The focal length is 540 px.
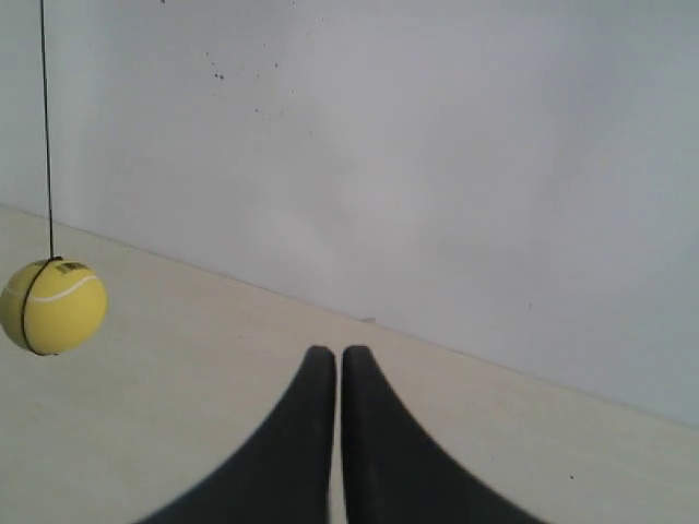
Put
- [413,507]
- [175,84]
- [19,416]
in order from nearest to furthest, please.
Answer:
[413,507]
[19,416]
[175,84]

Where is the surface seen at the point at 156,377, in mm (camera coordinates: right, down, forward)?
(-225, 161, 637)

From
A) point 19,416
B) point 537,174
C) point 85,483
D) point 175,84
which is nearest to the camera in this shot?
point 85,483

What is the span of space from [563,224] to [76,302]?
1.775 ft

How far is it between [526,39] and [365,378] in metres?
0.613

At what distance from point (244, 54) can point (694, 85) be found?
0.561 meters

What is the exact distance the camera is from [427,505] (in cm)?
6.2

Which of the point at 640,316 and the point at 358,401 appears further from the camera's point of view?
the point at 640,316

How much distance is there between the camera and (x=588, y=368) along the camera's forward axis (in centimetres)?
70.8

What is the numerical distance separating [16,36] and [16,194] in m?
0.304

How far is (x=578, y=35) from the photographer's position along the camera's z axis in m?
0.598

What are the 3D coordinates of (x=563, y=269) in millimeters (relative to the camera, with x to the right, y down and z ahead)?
(271, 37, 682)

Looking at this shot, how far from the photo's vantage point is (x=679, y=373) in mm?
663

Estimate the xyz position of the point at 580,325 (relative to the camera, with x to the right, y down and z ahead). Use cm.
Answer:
(29.8, 11.0, 69.4)

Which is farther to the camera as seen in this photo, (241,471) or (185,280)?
(185,280)

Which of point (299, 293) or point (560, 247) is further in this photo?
point (299, 293)

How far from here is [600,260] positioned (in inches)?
25.99

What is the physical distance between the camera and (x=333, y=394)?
0.093 metres

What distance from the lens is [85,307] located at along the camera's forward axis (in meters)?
0.374

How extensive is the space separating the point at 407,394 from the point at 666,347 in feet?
1.045

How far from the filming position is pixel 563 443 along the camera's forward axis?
62.1 cm

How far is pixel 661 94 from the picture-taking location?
58.3 centimetres

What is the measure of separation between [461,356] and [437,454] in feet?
2.385
